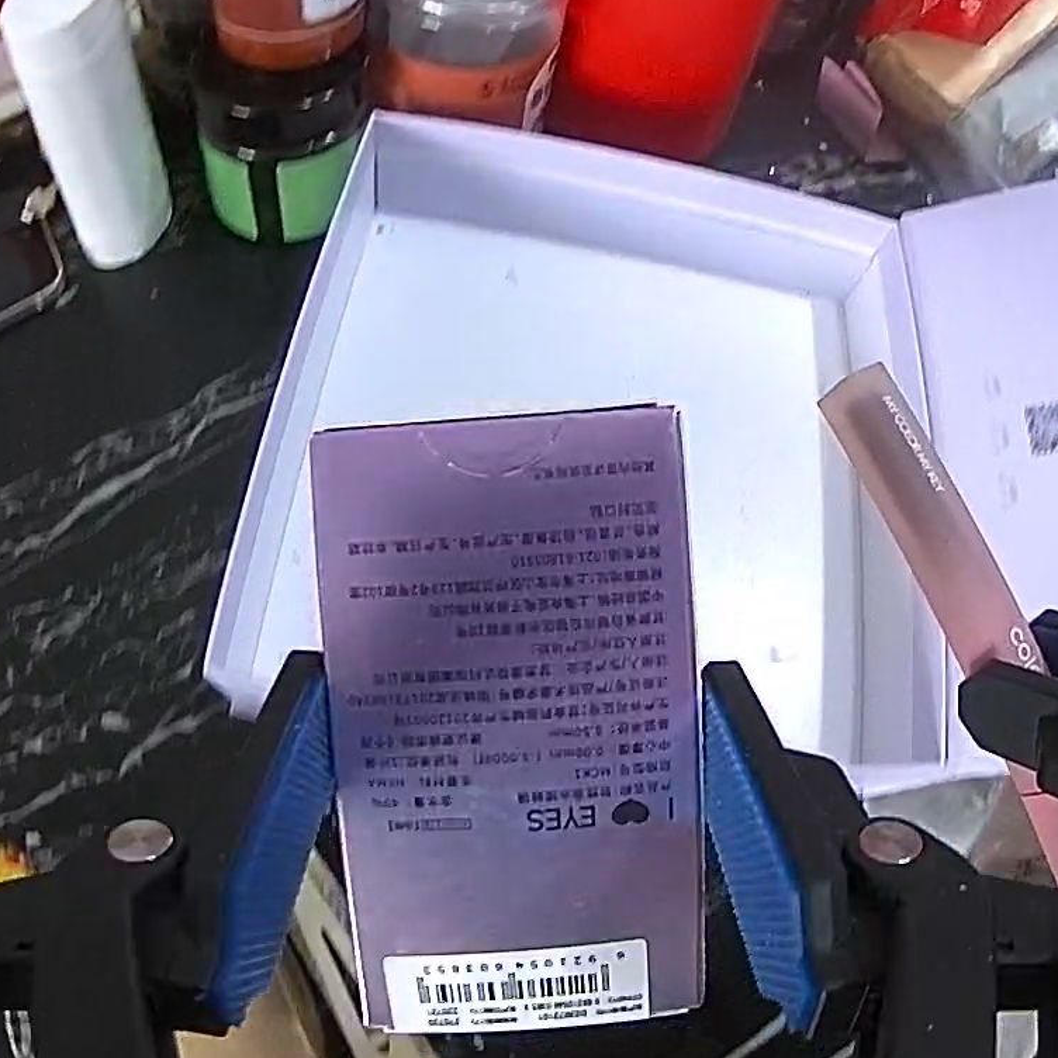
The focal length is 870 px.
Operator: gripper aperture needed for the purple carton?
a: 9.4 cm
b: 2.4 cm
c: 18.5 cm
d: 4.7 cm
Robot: d
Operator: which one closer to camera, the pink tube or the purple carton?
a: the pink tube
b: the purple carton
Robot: b
